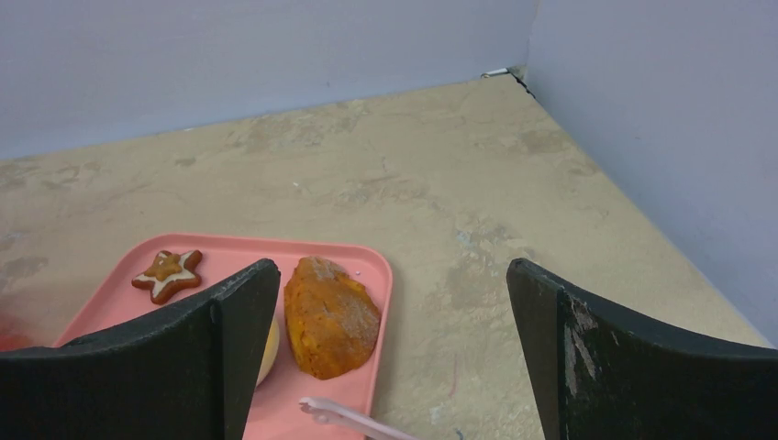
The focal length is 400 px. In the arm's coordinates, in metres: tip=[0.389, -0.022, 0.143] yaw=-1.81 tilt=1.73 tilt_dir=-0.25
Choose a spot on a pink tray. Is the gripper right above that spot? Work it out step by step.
Pink tray: pixel (120, 302)
Spot straight below the gripper: (414, 411)
Offset right in the image: about -0.218 m
Offset up in the image: about 0.081 m
Image right, in the arm's axes = (cos(yaw), sin(yaw)) = (cos(-1.81), sin(-1.81)) = (-0.237, -0.972)
Image up, in the arm's axes = (-sin(yaw), cos(yaw)) = (0.972, -0.237)
Move = offset right * image right + offset up * image up = -0.218 * (-0.237, -0.972) + 0.081 * (0.972, -0.237) = (0.130, 0.193) m
New position = tip + move = (0.389, -0.022) + (0.130, 0.193) = (0.519, 0.171) m
Distance to move = sqrt(0.130^2 + 0.193^2) = 0.233 m
Lined up (within 0.02 m)? 0.233 >= 0.02, so no
